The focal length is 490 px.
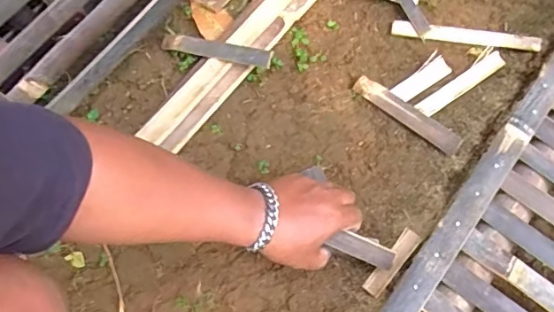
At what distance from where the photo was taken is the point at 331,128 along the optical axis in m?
0.631

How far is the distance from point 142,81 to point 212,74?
0.102 metres

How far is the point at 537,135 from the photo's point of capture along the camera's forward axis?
52.8cm

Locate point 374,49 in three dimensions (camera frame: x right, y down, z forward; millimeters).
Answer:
(135, -147, 665)

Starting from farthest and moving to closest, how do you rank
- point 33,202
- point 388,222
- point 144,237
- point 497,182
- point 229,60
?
point 229,60 > point 388,222 > point 497,182 > point 144,237 > point 33,202

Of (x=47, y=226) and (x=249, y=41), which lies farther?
(x=249, y=41)

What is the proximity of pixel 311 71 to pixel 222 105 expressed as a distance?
0.128 meters

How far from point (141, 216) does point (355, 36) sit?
40.9 centimetres

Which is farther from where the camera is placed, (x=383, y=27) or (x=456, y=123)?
(x=383, y=27)

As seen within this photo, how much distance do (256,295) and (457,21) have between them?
0.449 metres

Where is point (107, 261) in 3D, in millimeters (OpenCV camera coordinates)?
(-201, 125, 618)

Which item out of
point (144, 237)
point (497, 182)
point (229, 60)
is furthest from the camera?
point (229, 60)

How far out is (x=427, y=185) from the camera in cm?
59.3

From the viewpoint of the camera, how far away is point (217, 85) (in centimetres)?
65.1

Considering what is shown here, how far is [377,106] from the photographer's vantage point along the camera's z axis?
0.629 m

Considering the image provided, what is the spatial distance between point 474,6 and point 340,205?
36.2cm

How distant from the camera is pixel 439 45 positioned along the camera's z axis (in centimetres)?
64.4

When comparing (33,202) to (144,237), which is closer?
(33,202)

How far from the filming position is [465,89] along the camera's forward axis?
2.045 ft

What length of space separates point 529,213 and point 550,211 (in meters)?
0.021

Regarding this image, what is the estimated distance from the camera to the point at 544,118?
1.738 ft

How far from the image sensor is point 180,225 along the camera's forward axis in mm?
428

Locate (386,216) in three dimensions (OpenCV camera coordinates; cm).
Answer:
(13.2, 7.3, 58.7)
